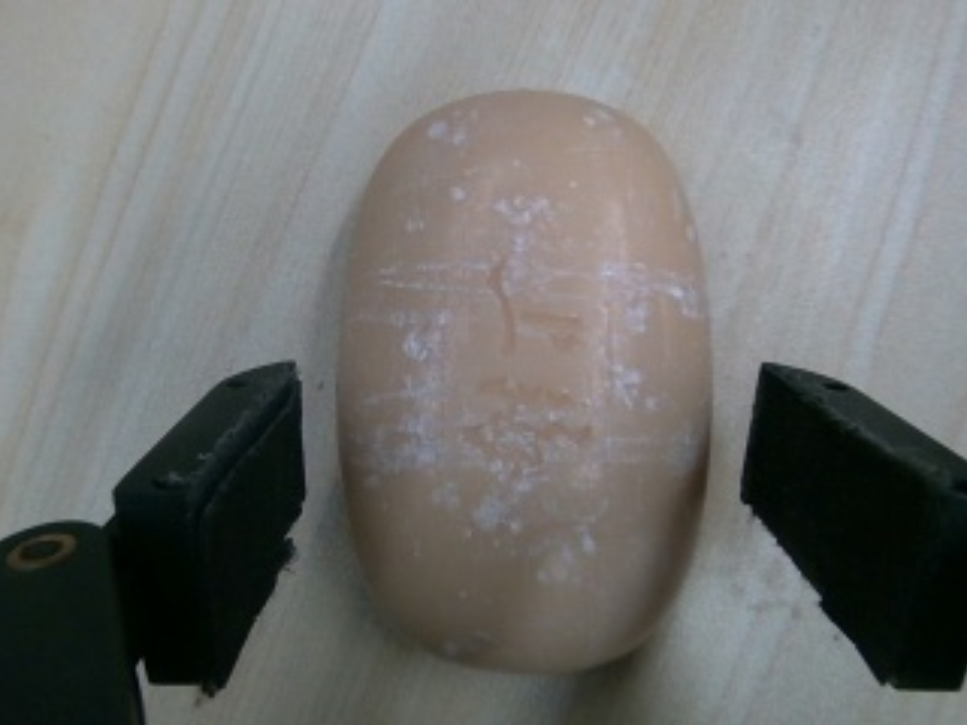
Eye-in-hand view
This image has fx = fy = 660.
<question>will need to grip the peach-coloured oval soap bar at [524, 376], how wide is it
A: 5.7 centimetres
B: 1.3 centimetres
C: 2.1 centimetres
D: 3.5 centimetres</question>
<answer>A</answer>
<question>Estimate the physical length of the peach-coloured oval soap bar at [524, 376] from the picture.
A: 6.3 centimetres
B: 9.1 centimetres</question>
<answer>B</answer>
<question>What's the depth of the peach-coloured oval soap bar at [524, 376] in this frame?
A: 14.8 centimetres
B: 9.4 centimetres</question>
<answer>B</answer>
